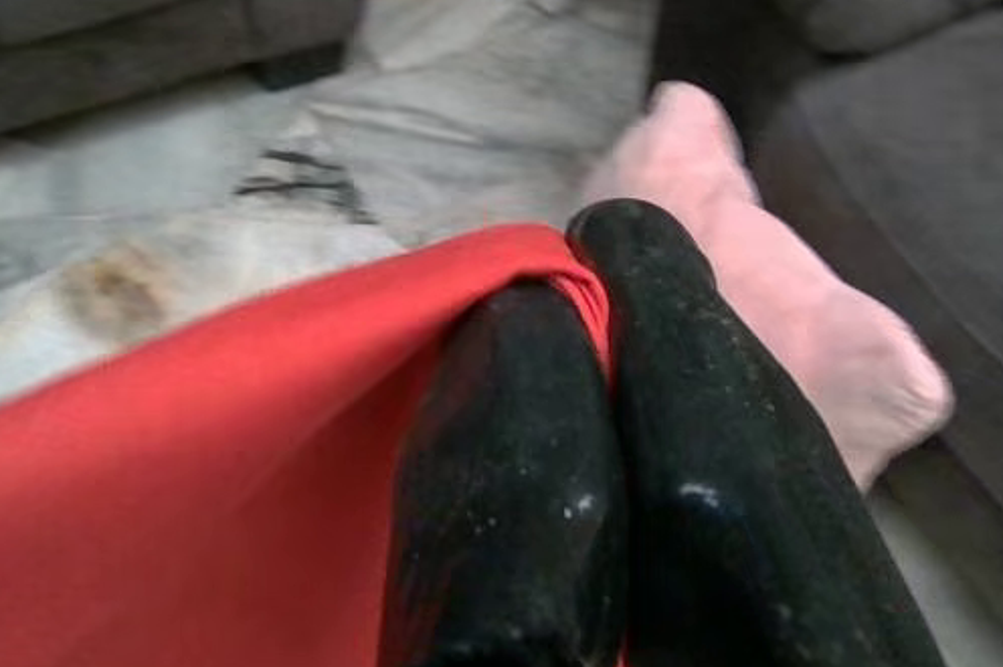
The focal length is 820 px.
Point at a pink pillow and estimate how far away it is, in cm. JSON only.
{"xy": [862, 368], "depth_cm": 66.6}
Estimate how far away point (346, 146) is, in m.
1.184
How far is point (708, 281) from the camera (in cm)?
7.5
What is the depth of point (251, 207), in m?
1.107
